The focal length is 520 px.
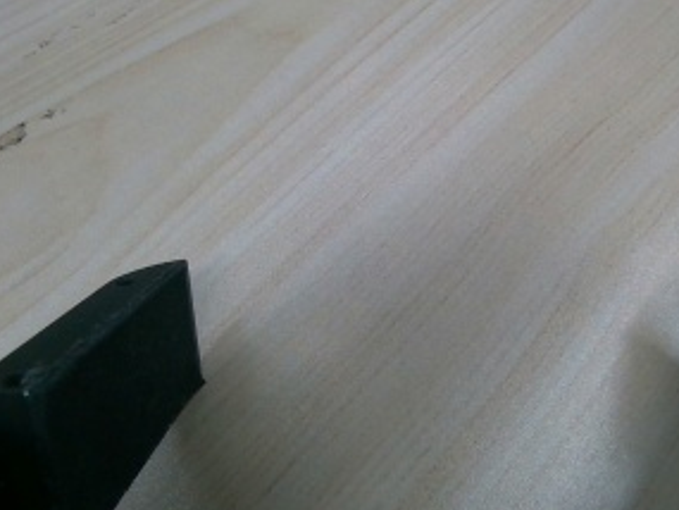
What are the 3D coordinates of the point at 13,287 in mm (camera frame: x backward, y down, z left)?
(-116, 7, 67)

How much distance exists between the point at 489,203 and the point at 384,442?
2.18 inches

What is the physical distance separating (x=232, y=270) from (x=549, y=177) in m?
0.074

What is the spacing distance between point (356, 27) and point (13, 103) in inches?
3.53

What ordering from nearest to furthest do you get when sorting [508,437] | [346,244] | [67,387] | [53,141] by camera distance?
[67,387], [508,437], [346,244], [53,141]

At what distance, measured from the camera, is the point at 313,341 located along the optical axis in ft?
0.341

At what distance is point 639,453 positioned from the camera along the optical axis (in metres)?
0.088

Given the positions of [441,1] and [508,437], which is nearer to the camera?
[508,437]

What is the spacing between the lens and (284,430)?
0.097m

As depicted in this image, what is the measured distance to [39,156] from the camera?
13.1 centimetres

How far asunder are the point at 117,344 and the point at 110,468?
0.051ft

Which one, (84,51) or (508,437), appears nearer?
(508,437)

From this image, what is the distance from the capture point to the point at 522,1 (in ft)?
0.459

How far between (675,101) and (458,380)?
91 mm

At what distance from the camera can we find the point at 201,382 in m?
0.102

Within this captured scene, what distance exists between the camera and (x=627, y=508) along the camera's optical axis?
0.085m

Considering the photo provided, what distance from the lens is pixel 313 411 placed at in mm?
98

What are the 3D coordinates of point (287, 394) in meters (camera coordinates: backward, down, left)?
(-0.100, 0.026, 0.010)

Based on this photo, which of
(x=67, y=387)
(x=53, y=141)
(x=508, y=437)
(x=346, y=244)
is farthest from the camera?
(x=53, y=141)

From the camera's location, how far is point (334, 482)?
0.092m

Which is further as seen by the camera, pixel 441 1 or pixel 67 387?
pixel 441 1

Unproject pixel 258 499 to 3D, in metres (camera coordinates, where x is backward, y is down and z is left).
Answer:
(-0.093, 0.043, 0.014)
